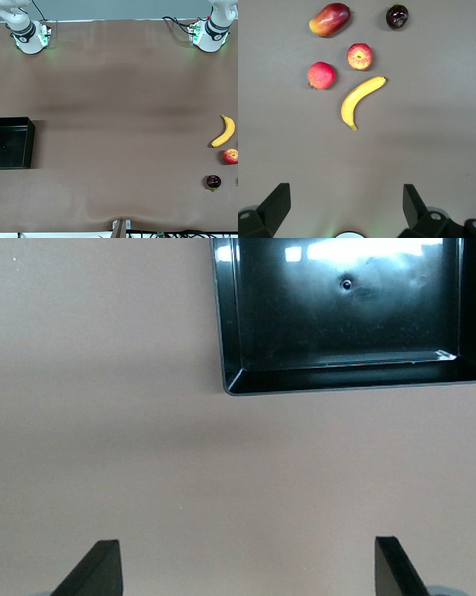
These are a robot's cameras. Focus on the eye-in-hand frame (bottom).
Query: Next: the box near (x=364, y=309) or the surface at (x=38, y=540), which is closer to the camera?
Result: The closer one is the box near (x=364, y=309).
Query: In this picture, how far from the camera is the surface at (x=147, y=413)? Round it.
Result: Maybe 65 centimeters.
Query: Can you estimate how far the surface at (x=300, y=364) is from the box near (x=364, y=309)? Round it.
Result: About 11 centimeters.
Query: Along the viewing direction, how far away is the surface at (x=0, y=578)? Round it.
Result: It's 76 centimeters away.
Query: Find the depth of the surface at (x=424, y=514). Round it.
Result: 63 centimeters from the camera.
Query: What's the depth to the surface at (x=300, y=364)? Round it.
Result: Around 60 centimeters.
